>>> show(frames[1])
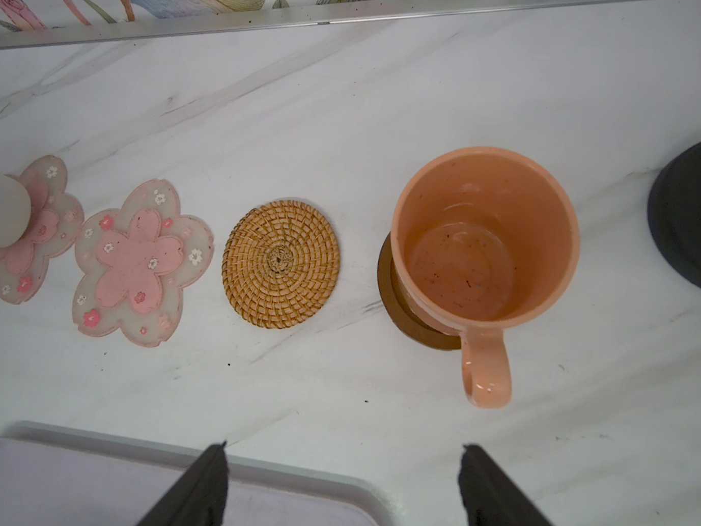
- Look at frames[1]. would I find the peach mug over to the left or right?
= right
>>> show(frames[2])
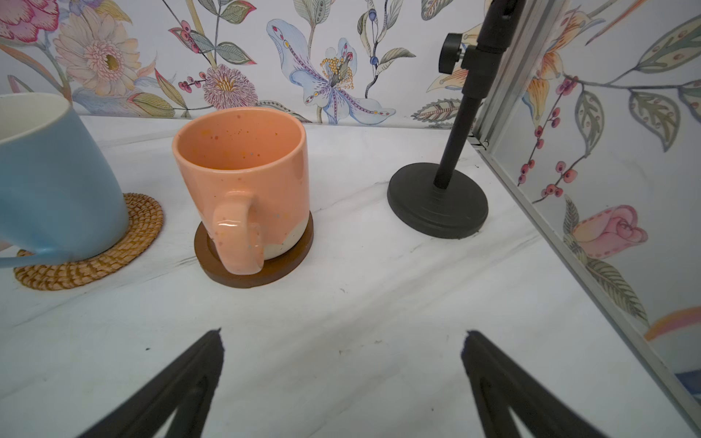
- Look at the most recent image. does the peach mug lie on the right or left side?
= left
